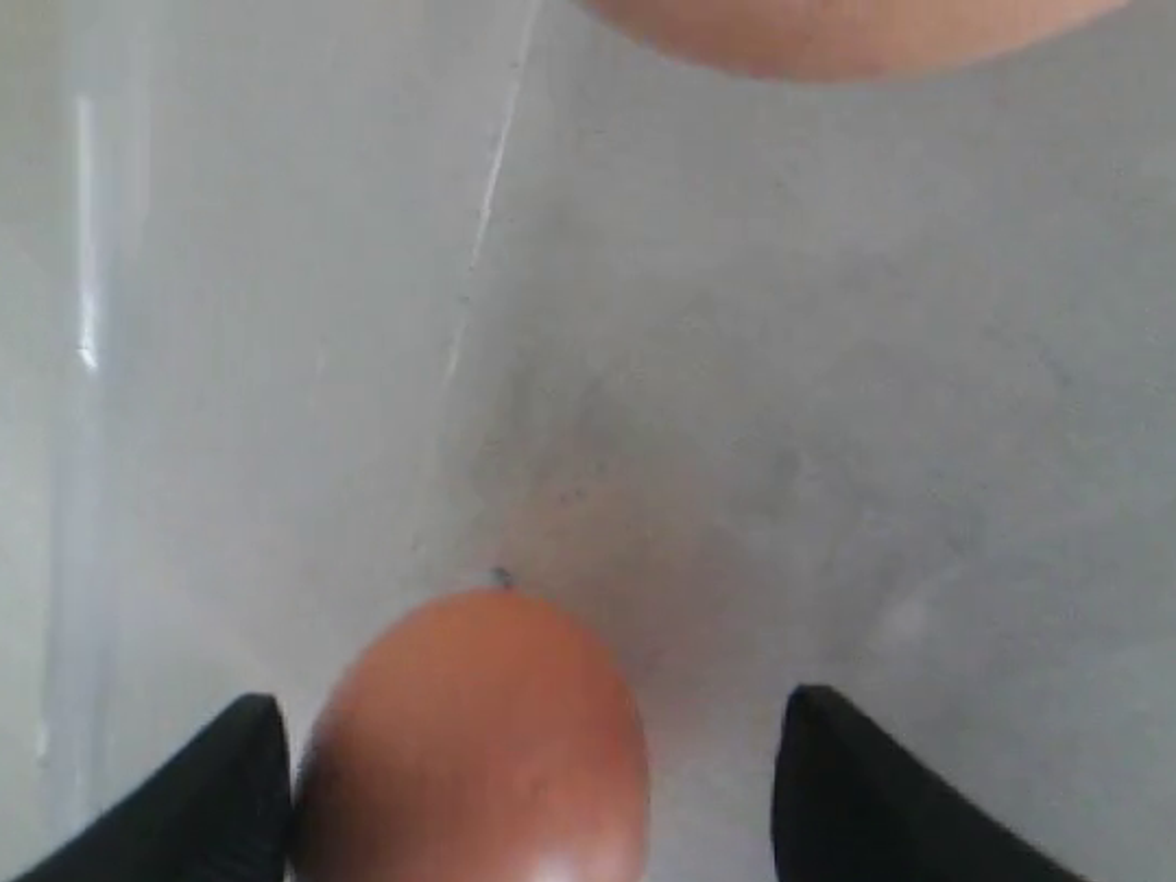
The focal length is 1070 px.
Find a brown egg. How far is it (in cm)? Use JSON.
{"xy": [468, 850], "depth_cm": 10.7}
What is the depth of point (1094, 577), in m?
0.119
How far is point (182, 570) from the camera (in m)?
0.184
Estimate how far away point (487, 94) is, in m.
0.129
